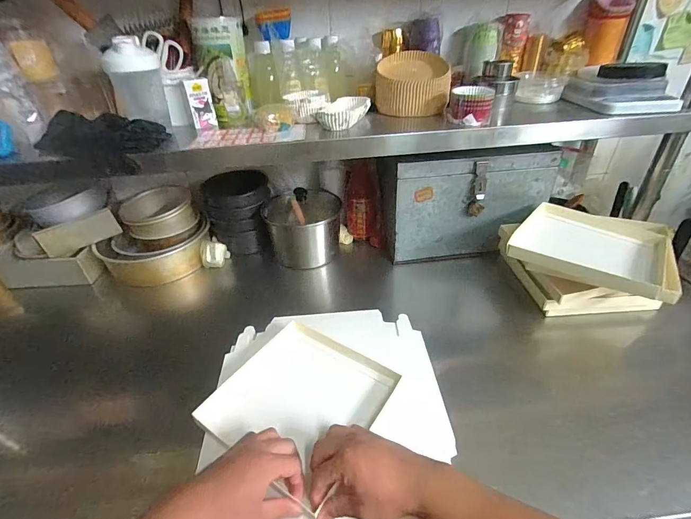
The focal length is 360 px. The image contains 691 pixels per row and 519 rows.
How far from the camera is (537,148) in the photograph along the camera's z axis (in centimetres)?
72.7

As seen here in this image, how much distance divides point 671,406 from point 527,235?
32.9cm

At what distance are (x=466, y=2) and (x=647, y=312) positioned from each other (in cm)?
73.8

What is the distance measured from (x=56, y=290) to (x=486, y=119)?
3.743 ft

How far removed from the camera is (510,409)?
1.908 ft

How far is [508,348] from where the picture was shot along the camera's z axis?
2.461 ft

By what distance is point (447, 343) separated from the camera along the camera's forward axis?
959mm

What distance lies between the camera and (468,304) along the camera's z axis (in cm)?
93.9

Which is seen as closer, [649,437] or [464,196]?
[649,437]

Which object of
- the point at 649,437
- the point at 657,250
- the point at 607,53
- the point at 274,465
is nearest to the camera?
the point at 274,465

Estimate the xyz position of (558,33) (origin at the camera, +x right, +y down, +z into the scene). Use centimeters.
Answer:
(48.4, -51.4, 81.6)

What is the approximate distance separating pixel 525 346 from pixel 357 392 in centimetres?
38.6

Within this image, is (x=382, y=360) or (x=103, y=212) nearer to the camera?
(x=382, y=360)

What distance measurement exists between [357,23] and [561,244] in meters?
0.63

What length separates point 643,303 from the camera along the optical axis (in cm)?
67.6

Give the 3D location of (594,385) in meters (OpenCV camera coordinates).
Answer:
(0.503, 0.254, 0.724)

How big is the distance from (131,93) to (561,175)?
104.7 centimetres

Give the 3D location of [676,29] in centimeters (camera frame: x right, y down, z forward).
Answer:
(78.7, -54.5, 85.4)

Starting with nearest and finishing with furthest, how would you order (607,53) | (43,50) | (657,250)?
(657,250)
(43,50)
(607,53)

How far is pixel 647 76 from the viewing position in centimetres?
69.3

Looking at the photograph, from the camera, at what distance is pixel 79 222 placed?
31.10 inches

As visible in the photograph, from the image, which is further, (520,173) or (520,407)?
(520,173)

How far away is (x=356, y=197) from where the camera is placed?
2.948ft
